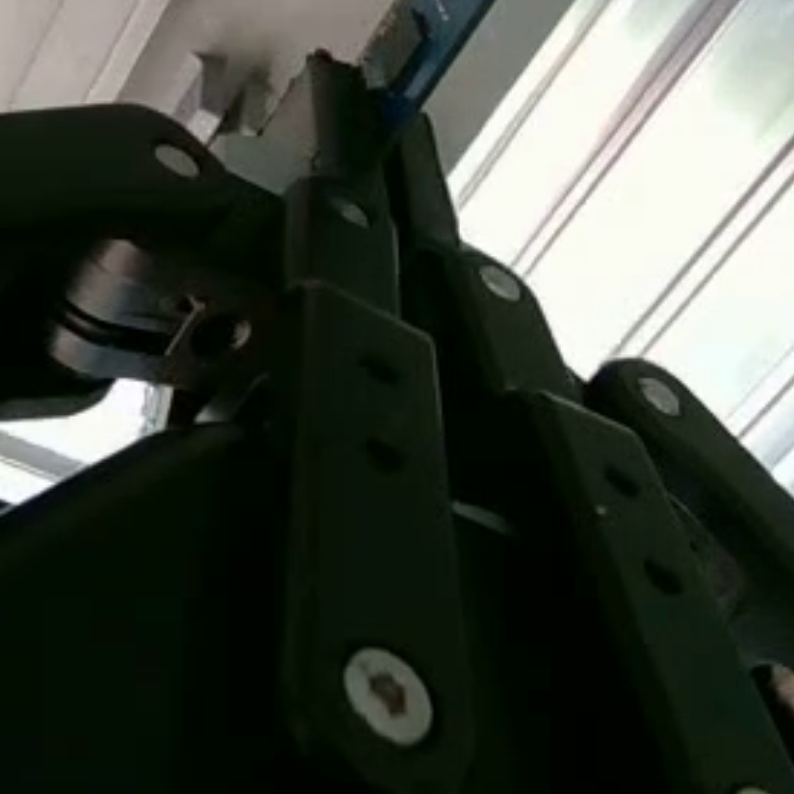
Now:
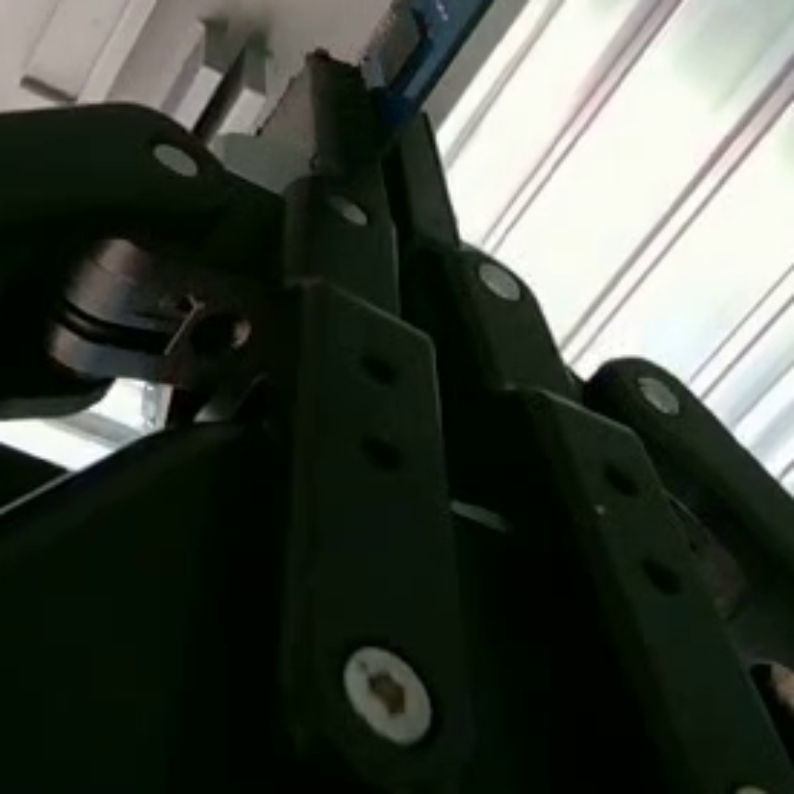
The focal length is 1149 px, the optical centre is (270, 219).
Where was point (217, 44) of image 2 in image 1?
[216, 82]
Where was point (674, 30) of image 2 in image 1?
[705, 64]
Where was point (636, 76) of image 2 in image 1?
[664, 113]
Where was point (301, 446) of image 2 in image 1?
on the gripper
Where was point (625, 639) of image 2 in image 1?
on the gripper
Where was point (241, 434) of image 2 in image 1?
on the gripper
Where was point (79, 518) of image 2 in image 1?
on the gripper
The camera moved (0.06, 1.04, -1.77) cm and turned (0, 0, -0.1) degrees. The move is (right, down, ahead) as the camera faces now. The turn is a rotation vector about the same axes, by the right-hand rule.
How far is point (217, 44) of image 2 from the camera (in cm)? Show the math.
Match in image 1: (216, 82)
Lens distortion: small
Without the rotation = (216, 82) rotated by (0, 0, 0.1) degrees = (216, 82)
Shift in y = 82 − 44 = 38 px
Pixels from centre = 82 − 219 = -137 px
Depth = (focal length × move down − pixels from centre × move ahead) / shift = (1149 × 1.04 − (-137) × (-1.77)) / 38 = (1194.96 − 242.49) / 38 = 952.47 / 38 = 25.1 cm
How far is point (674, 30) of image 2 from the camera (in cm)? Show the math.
Match in image 1: (705, 64)
Lens distortion: small
Without the rotation = (705, 64) rotated by (0, 0, 0.1) degrees = (705, 65)
Shift in y = 65 − 30 = 35 px
Pixels from centre = 65 − 219 = -154 px
Depth = (focal length × move down − pixels from centre × move ahead) / shift = (1149 × 1.04 − (-154) × (-1.77)) / 35 = (1194.96 − 272.58) / 35 = 922.38 / 35 = 26.4 cm
